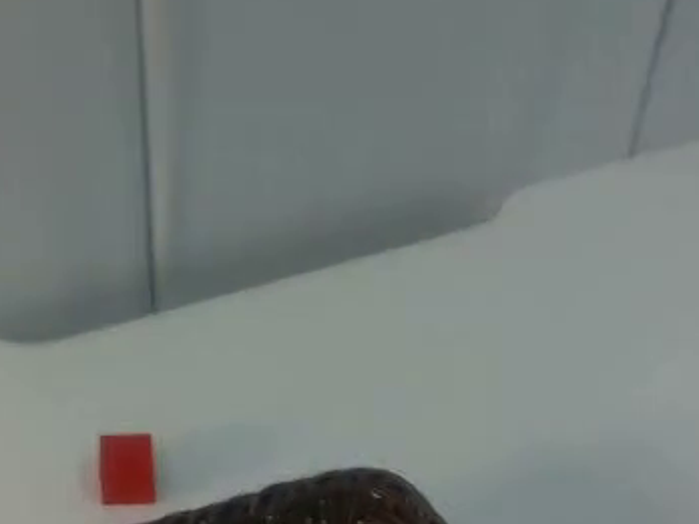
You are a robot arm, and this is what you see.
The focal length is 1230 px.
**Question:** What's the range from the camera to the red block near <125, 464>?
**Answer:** 65.5 centimeters

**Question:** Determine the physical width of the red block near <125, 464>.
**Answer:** 2.9 centimeters

